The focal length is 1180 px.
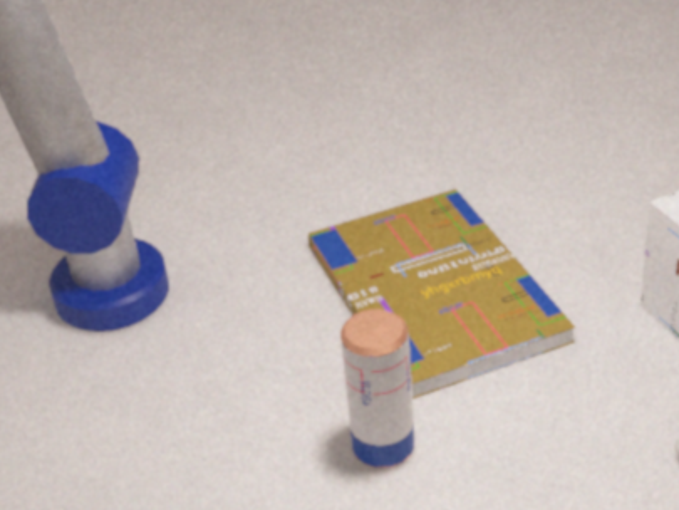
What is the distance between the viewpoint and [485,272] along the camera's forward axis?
113.6 cm

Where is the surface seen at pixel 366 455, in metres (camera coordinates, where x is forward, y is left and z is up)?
(0.969, -0.022, -0.164)

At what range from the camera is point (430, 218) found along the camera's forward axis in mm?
1211

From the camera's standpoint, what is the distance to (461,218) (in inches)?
47.50

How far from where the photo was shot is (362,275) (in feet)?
3.763

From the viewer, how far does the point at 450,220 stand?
3.956ft

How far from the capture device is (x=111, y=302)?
112.2 centimetres

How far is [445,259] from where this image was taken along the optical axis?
1.157 metres

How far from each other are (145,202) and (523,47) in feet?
1.766

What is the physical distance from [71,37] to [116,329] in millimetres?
643

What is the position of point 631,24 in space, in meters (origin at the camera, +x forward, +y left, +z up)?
(1.543, -0.382, 0.302)

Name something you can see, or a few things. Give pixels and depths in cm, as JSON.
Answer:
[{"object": "can", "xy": [378, 388], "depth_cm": 91.6}, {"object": "book", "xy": [443, 289], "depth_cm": 112.1}]

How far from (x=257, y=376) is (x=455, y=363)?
0.181m

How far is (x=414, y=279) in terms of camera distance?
113.7 cm
